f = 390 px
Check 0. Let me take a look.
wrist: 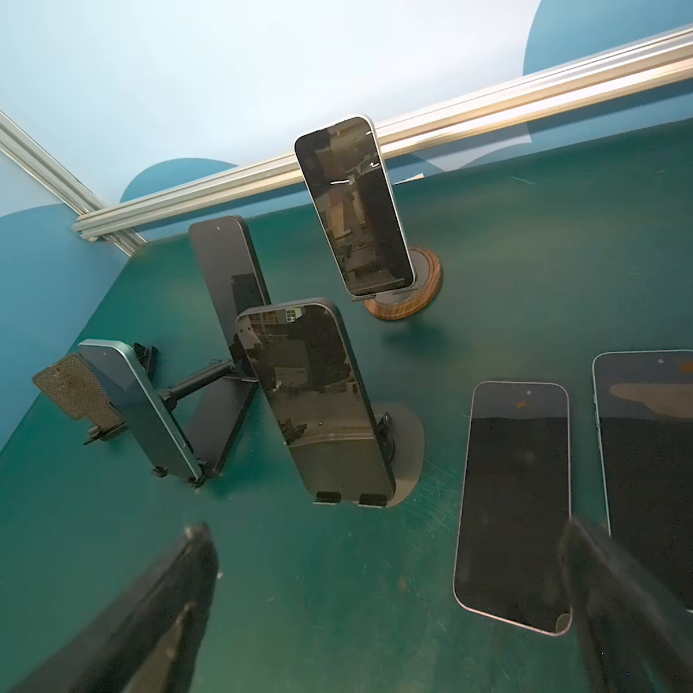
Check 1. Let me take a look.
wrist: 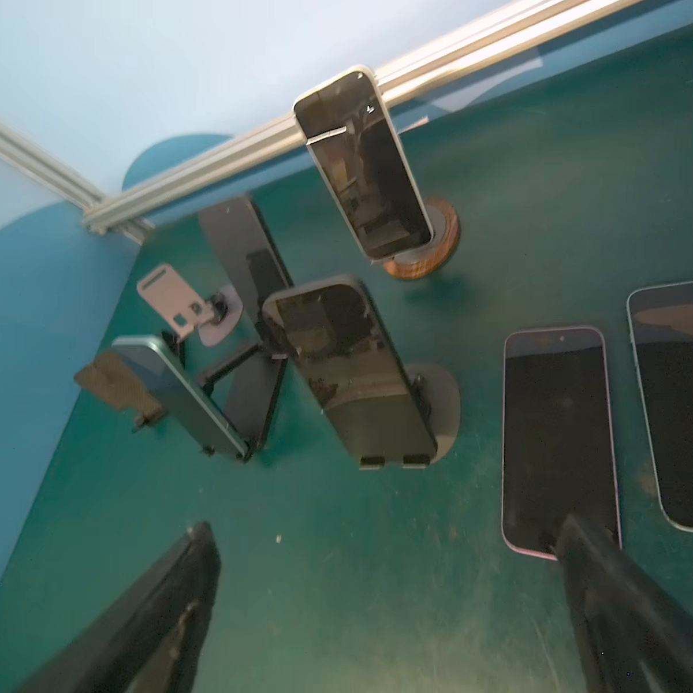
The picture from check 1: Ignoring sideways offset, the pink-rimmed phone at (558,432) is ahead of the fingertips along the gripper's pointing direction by 149 mm.
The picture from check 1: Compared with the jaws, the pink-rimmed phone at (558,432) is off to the right.
